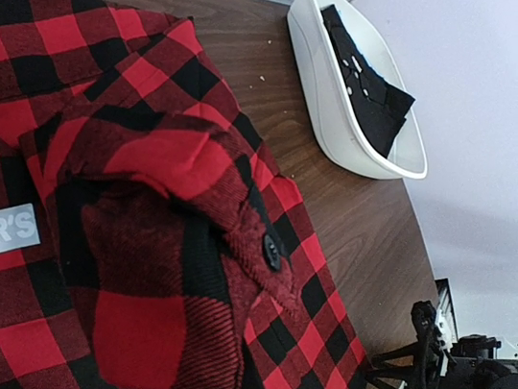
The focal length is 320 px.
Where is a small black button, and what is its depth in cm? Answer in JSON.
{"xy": [271, 251], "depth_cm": 10.2}
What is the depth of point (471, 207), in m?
0.544
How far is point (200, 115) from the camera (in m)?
0.295
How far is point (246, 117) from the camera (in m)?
0.322
